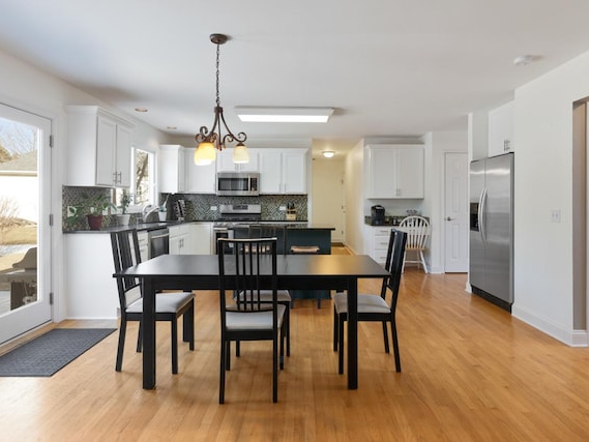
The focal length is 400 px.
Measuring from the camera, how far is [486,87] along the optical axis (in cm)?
411

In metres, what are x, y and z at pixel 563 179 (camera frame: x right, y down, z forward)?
(2.29, -0.35, 3.39)

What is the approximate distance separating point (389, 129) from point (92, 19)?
15.8ft

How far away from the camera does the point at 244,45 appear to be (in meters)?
3.07

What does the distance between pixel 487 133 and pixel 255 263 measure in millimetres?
3913

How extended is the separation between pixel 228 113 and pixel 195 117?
0.58 metres

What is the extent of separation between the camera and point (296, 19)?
2.65 meters

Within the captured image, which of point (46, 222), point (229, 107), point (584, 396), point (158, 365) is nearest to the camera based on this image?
point (584, 396)

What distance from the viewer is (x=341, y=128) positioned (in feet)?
21.0

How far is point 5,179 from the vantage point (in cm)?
334

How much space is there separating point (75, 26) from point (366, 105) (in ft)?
10.5

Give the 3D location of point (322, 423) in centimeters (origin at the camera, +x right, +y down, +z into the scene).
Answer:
(15, 106, 210)

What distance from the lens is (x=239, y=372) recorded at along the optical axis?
277cm

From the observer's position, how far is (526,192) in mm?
3924

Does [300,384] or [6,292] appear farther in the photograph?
[6,292]

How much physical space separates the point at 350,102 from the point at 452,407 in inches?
140

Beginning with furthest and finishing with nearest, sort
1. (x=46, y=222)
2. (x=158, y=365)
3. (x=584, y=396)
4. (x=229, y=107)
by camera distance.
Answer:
1. (x=229, y=107)
2. (x=46, y=222)
3. (x=158, y=365)
4. (x=584, y=396)

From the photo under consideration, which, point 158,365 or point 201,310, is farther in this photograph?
point 201,310

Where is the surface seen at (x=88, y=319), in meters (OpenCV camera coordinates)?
(-2.06, 0.99, 4.05)

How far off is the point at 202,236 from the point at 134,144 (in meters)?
1.81

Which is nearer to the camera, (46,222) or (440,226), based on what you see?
(46,222)

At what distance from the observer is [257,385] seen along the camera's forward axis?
8.39ft

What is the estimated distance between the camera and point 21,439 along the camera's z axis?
6.47 feet
